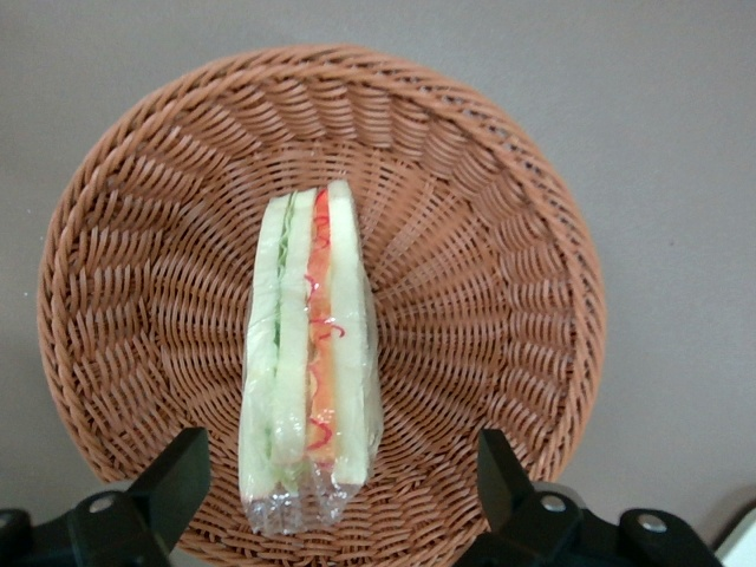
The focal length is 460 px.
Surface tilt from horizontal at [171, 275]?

5°

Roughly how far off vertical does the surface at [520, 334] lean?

28°

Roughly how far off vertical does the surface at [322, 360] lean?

49°

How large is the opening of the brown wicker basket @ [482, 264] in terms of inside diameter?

0.266 m

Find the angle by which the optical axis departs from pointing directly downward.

11°

